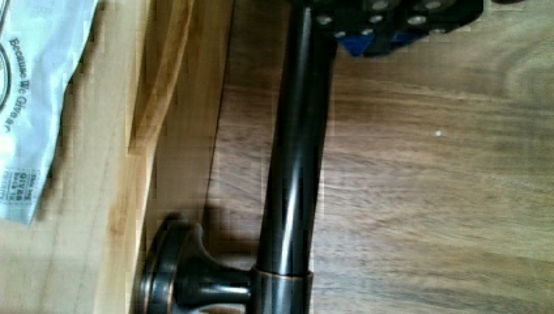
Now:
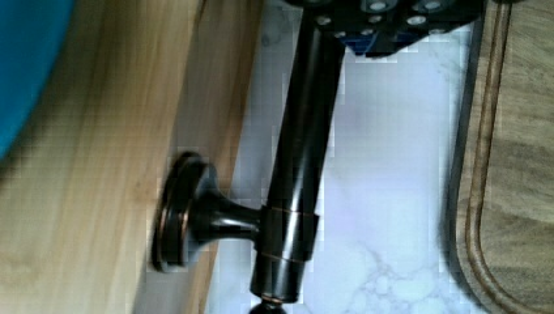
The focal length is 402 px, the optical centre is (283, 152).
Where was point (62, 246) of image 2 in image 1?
out of view
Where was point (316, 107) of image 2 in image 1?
moved
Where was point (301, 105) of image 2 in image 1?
moved
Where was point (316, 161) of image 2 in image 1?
moved
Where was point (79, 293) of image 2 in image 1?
out of view
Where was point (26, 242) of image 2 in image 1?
out of view
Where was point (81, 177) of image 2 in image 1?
out of view
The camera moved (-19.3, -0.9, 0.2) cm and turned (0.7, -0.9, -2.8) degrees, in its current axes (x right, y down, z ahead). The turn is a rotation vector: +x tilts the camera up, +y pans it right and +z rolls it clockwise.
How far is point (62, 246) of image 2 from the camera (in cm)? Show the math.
Same point in image 1: out of view, so can't triangulate
Depth by eye ≈ 12.6 cm
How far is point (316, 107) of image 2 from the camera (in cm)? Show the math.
Same point in image 1: it moved, so can't triangulate
Depth by eye ≈ 15.7 cm
